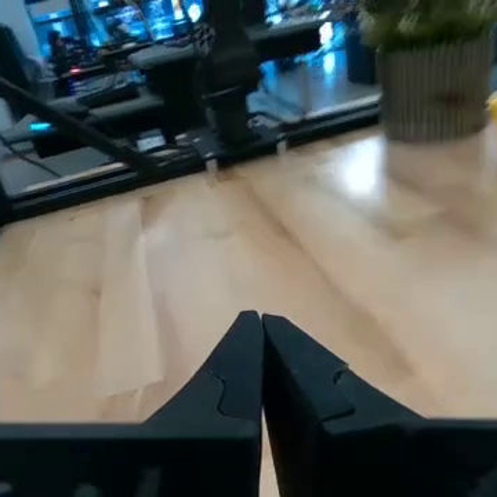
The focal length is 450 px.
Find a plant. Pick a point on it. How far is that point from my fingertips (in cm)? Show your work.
Where the fingertips would meet: pixel (265, 328), depth ~ 10.9 cm
Plant: pixel (403, 22), depth ~ 49.9 cm
Ahead = object depth - fingertip depth = 49.9 - 10.9 = 39.0 cm
Right of the fingertips ~ 19.3 cm
Down from the fingertips ~ -27.4 cm
Total distance = sqrt(ahead**2 + right**2 + down**2) = sqrt(39.0**2 + 19.3**2 + (-27.4)**2) = 51.4 cm
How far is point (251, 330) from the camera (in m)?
0.09
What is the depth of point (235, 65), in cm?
58.9
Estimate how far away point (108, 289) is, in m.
0.41
